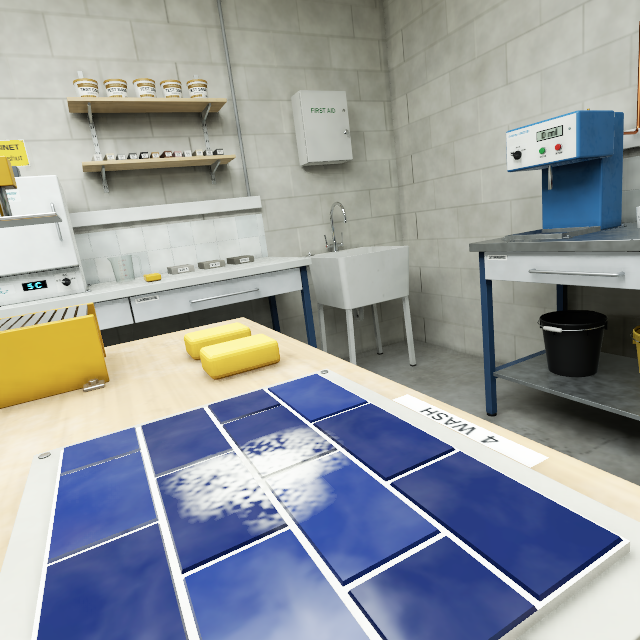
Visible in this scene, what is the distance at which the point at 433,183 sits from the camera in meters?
3.180

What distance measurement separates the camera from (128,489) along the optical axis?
30.7 cm

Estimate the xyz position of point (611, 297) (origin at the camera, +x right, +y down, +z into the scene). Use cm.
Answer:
(150.2, -11.6, 223.8)

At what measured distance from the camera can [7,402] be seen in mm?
577

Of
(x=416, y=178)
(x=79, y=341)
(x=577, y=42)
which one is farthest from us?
(x=416, y=178)

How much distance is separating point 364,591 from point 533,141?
2061mm

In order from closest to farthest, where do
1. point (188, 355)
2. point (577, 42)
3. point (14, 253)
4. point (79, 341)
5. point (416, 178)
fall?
point (79, 341)
point (188, 355)
point (14, 253)
point (577, 42)
point (416, 178)

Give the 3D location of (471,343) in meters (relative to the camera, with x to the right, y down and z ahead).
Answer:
(1.110, 0.172, 3.182)

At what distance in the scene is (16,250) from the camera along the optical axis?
1.944m

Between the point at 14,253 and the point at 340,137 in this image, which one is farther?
the point at 340,137

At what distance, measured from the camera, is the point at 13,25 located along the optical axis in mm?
2284

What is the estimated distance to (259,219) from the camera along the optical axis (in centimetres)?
303.0

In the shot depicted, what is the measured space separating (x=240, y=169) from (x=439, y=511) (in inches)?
117.07

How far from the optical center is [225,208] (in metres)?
2.890

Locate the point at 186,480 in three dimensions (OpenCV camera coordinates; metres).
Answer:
(-0.095, 0.114, 0.309)

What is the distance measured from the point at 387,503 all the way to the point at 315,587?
6.9cm

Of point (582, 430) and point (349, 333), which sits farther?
point (349, 333)

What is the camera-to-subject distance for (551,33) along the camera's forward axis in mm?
2225

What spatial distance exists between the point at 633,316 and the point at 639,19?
132.9 cm

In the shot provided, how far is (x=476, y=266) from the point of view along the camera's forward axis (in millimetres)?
2987

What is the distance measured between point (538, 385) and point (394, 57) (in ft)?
8.661

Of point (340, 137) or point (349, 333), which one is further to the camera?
point (340, 137)

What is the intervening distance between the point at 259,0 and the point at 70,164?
1.620m
